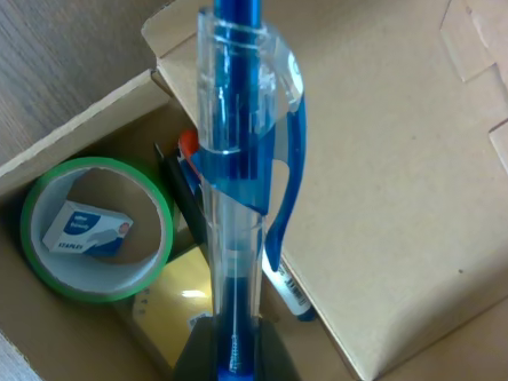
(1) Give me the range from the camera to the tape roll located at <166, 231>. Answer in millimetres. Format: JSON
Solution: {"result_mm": 222}
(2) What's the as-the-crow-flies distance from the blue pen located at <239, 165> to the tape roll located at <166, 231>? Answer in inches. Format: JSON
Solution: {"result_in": 6}
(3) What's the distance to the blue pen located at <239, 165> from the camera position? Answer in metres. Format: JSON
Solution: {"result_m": 0.07}
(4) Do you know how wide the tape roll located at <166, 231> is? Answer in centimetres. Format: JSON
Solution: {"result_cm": 9}
